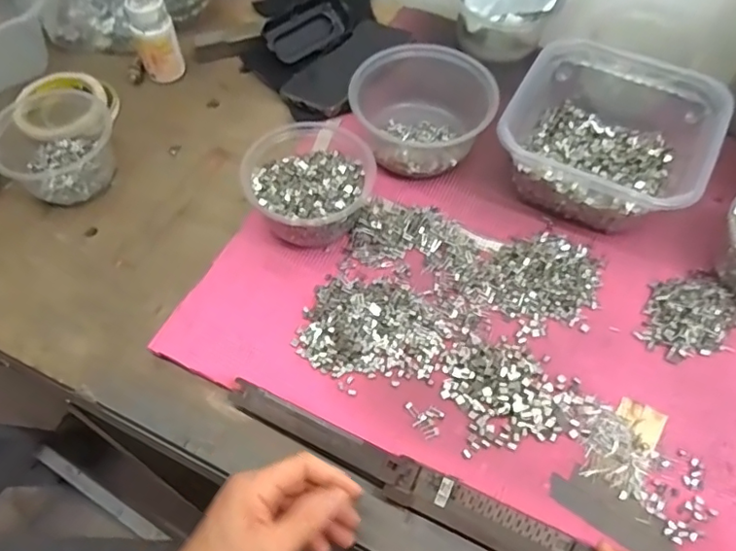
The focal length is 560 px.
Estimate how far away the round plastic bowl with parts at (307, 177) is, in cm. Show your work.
Endpoints: (240, 179), (375, 179)
Real span ≈ 12.3 cm
Span in the image = 375 − 240 = 135 px
Depth = focal length × real span ÷ span in the image = 560 × 12.3 ÷ 135 = 51.0 cm
